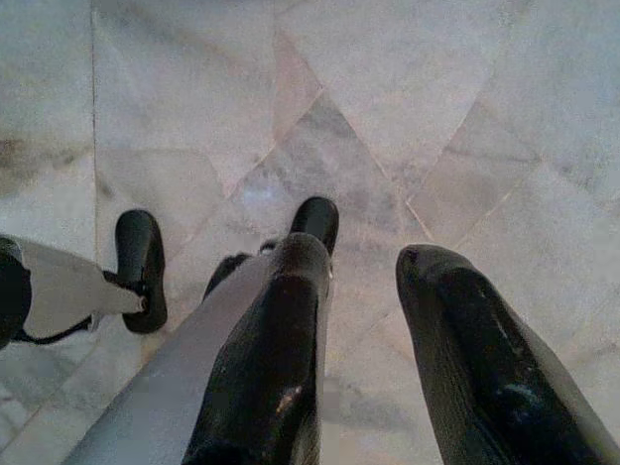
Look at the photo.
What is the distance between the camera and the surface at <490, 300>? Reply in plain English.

6.8 cm from the camera.

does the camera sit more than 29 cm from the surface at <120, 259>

Yes

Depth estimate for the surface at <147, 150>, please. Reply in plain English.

62.9 cm or so.

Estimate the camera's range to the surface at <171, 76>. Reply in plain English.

The camera is 61.0 cm from the surface at <171, 76>.

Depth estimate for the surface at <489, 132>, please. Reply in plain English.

61.5 cm from the camera.

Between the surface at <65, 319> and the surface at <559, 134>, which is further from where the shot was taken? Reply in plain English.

The surface at <559, 134> is the more distant one.

